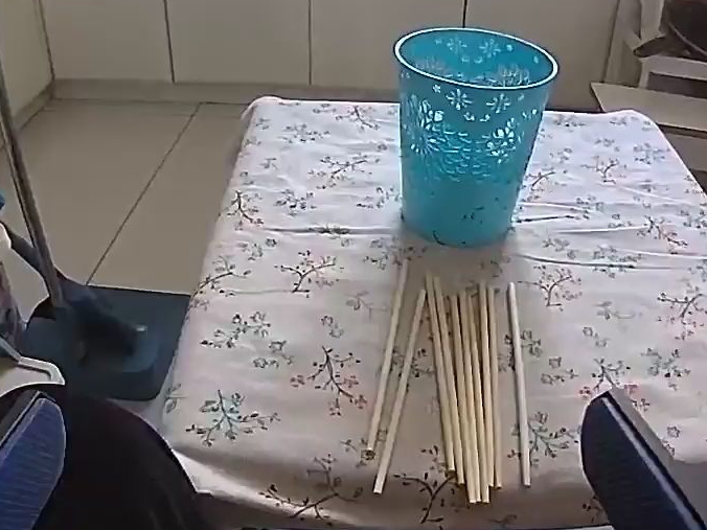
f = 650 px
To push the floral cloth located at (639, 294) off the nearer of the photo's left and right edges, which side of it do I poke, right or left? Left
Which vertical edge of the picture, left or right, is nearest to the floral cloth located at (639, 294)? Right
